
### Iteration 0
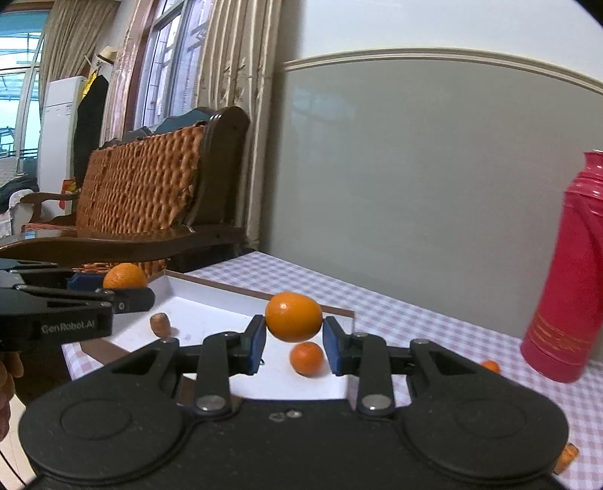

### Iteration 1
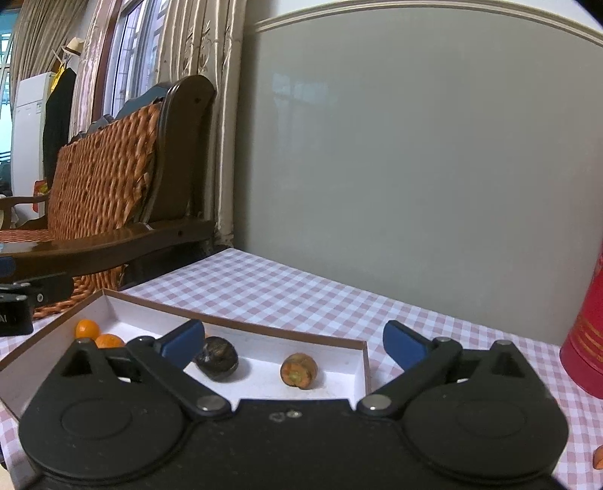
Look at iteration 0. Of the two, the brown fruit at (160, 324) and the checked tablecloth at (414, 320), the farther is the checked tablecloth.
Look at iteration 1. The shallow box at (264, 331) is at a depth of 27.0 centimeters.
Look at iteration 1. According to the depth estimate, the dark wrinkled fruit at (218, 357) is 24.1 centimeters from the camera.
